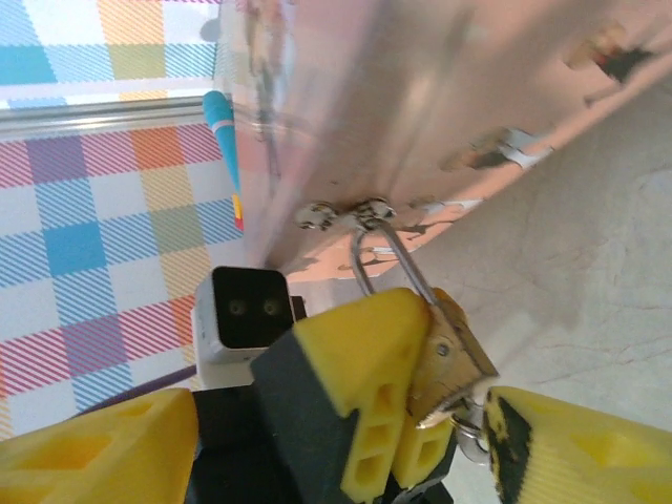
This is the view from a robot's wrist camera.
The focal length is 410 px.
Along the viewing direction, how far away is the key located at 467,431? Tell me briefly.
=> 13.5 centimeters.
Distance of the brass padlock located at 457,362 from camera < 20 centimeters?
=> yes
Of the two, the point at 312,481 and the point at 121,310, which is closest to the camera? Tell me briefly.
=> Closer: the point at 312,481
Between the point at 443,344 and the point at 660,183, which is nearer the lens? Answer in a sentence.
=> It's the point at 443,344.
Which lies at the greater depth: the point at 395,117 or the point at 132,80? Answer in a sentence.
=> The farther one is the point at 132,80.
